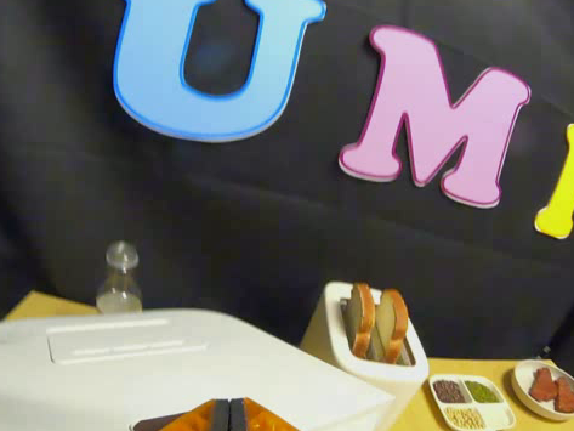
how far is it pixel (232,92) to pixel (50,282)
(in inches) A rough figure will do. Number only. 18
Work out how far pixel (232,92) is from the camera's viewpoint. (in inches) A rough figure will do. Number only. 22
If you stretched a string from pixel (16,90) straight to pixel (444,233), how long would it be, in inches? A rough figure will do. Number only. 31
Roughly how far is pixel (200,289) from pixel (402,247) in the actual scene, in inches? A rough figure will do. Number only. 14
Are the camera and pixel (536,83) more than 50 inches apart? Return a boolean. False
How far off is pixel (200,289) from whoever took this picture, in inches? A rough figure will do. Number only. 25
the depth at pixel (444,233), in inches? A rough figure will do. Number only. 27
